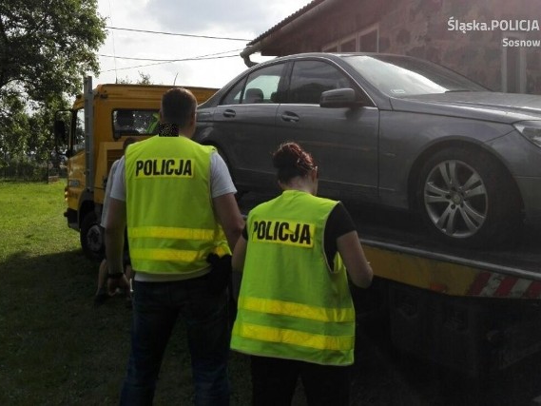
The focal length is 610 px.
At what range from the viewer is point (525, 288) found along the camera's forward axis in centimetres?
282

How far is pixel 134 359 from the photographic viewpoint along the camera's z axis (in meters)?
3.04

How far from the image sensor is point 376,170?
4000 millimetres

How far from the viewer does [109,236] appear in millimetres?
3163

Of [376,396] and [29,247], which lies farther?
[29,247]

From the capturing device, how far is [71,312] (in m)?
6.58

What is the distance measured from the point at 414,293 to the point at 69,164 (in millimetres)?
7451

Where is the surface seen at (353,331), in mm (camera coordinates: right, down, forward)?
(348, 540, 2557)

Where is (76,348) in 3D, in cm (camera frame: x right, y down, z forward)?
(-174, 130, 542)

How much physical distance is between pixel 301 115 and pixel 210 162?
184cm

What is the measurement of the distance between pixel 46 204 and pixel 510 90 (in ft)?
52.8

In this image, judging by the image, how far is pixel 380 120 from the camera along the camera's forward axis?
4.00 meters

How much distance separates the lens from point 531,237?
3410 millimetres

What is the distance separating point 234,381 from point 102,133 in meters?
4.89

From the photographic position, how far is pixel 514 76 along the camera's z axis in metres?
8.16

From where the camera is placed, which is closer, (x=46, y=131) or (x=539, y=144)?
(x=539, y=144)

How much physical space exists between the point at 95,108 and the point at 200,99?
1506mm

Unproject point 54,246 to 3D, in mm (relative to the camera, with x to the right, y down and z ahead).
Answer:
(-3967, 804, 11142)

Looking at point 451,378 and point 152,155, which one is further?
point 451,378

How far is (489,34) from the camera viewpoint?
8.03 m

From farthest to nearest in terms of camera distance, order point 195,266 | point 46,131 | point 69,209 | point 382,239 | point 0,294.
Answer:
point 46,131 → point 69,209 → point 0,294 → point 382,239 → point 195,266

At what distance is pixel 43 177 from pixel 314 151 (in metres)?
41.9

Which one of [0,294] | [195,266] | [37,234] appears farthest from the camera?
[37,234]
